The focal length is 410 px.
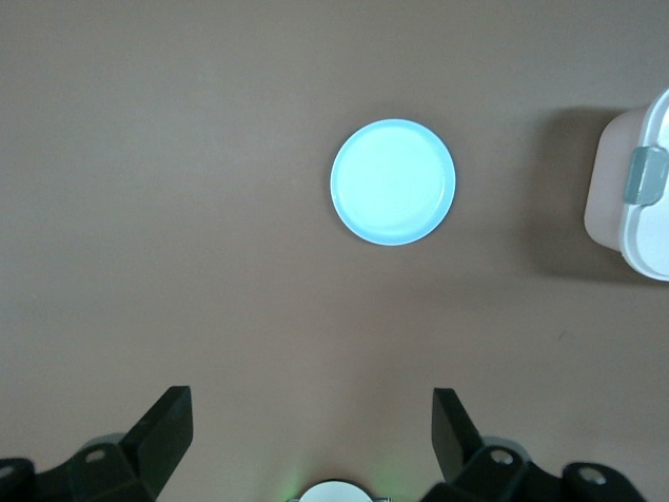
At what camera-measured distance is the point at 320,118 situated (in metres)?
0.61

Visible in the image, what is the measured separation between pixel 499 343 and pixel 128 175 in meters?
0.65

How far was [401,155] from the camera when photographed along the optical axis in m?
0.61

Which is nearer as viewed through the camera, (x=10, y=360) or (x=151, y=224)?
(x=151, y=224)

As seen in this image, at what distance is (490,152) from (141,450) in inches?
23.91

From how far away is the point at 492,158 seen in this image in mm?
610

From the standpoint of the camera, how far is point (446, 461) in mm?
132

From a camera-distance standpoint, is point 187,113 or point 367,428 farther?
point 367,428

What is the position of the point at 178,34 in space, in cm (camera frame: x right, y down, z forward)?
(-22.9, -31.8, 60.1)

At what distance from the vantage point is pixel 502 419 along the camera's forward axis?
0.69 meters

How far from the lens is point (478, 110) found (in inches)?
23.58

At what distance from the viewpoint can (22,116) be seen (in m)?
0.63

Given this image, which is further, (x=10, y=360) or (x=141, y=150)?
(x=10, y=360)

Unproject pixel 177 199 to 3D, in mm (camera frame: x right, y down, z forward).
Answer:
(-248, -80, 645)

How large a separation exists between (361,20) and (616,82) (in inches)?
14.85

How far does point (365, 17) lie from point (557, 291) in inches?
20.01

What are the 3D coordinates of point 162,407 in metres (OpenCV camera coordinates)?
(-0.055, 0.051, 0.131)

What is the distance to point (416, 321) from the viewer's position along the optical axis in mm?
662

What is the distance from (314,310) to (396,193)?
0.23 metres

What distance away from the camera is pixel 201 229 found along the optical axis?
65.2 centimetres

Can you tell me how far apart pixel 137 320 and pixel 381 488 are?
0.52 metres
